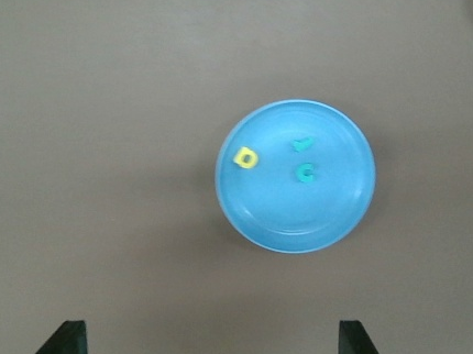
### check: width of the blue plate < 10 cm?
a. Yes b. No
b. No

